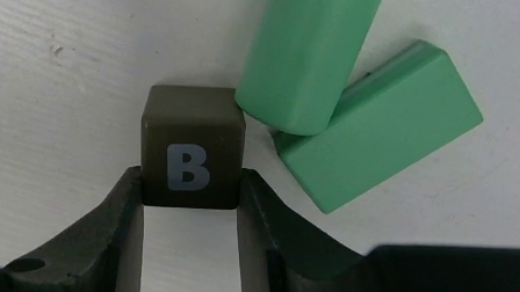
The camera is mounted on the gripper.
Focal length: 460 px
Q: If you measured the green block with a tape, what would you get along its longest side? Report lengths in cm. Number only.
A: 5.7
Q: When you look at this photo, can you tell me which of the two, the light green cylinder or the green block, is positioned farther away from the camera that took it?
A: green block
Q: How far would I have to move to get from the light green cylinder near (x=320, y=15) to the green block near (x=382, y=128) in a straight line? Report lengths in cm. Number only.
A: 4.5
